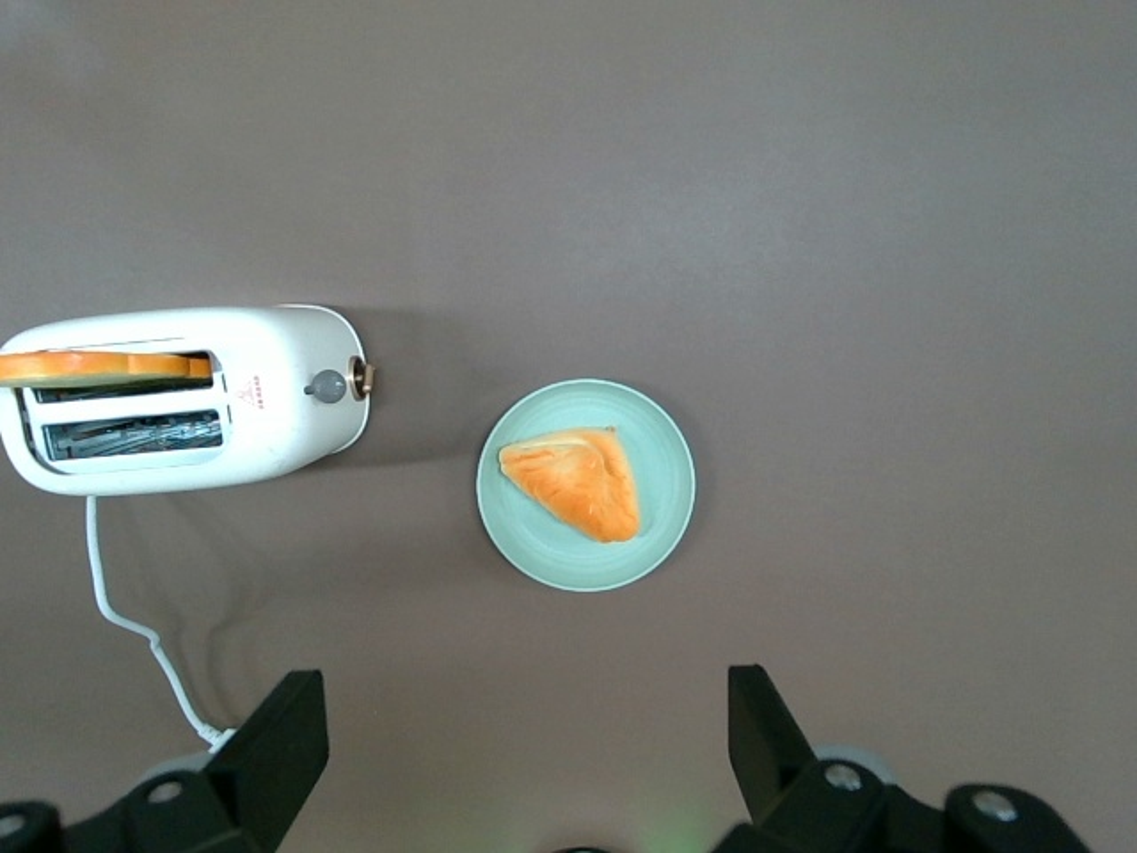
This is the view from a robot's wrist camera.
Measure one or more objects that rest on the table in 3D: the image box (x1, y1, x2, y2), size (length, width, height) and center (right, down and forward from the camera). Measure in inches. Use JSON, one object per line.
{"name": "light green plate", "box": [476, 379, 695, 592], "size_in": [7.7, 7.7, 0.7], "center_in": [0.6, 2.1, 25.2]}

